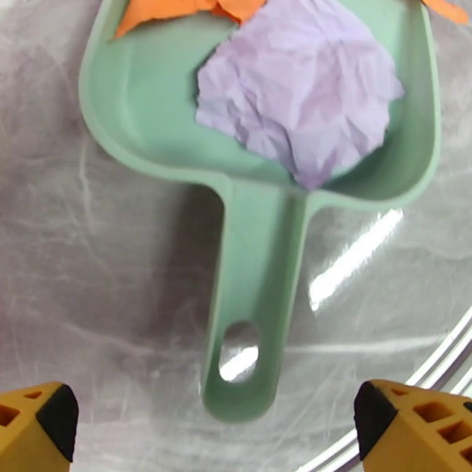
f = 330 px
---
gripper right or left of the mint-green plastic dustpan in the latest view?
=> Right
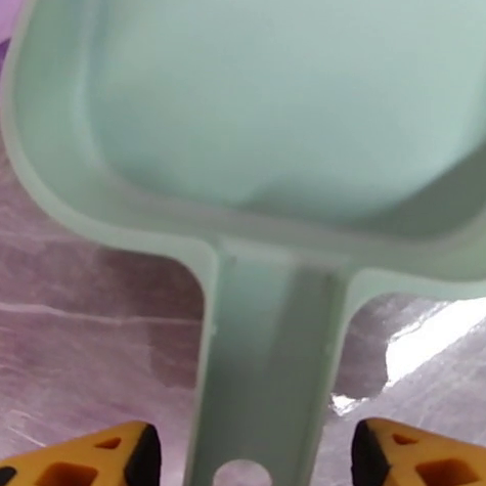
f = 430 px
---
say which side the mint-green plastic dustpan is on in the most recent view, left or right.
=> Right
